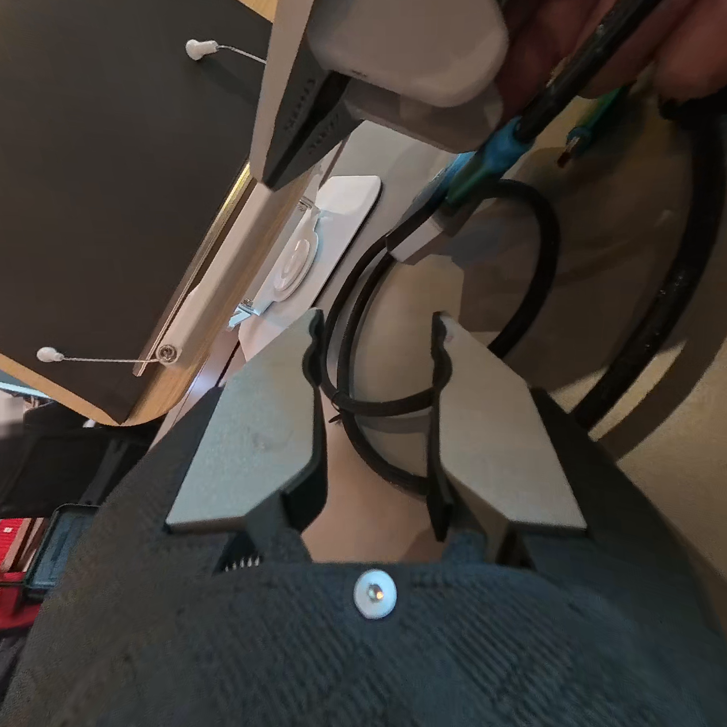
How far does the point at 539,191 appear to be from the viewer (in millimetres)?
169

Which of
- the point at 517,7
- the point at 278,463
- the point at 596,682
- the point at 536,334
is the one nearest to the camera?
the point at 596,682

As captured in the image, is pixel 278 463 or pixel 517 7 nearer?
pixel 278 463

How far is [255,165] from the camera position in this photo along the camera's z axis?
4.47 inches

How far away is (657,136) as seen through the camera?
0.13 meters

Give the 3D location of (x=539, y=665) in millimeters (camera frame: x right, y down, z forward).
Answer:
(22, 37, 45)

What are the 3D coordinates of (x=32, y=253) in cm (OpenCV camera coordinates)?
(-22.1, -7.5, 24.6)

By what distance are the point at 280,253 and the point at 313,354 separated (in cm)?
39.3

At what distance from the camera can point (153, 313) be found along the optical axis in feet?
0.82

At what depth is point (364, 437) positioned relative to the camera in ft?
0.64

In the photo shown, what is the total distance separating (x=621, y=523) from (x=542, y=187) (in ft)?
0.54

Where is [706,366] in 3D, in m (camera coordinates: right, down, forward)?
(0.099, 0.001, 0.098)

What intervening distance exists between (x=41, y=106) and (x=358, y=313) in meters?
0.25

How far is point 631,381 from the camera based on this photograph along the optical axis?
0.11 m

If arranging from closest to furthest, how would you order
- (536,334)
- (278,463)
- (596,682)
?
(596,682)
(278,463)
(536,334)

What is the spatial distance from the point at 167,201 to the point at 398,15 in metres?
0.21

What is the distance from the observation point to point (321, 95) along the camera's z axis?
10.9 cm

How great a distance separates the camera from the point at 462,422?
0.08m

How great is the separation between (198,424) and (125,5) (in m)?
0.31

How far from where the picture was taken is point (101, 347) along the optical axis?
0.832 ft

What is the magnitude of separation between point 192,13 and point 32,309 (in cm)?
22.3

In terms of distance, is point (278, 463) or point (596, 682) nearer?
point (596, 682)

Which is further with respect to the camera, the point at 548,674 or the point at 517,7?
the point at 517,7
